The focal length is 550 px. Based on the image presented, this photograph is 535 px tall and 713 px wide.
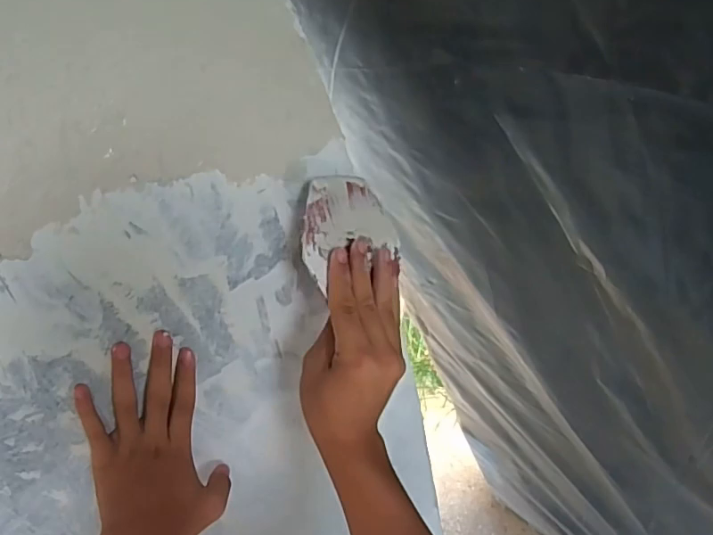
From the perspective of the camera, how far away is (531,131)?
0.446 meters

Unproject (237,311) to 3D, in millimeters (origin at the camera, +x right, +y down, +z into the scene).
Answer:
(-93, 34, 421)

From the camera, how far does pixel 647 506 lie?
2.302ft

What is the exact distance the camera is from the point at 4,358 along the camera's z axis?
310mm

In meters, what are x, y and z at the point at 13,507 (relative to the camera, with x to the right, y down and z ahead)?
(-0.261, 0.180, 0.330)

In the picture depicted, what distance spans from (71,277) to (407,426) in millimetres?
405

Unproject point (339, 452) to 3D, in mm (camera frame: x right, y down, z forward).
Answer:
(-10, 134, 383)

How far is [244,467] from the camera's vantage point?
467 mm

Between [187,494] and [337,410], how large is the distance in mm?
129

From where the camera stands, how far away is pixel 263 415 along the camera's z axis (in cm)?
46.9

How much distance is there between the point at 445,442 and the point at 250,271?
151.4cm

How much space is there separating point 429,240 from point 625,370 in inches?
11.24

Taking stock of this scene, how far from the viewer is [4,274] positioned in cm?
29.9

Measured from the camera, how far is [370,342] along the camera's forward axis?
0.386m

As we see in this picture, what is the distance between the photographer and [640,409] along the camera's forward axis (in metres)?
0.586

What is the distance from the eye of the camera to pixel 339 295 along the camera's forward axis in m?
0.392
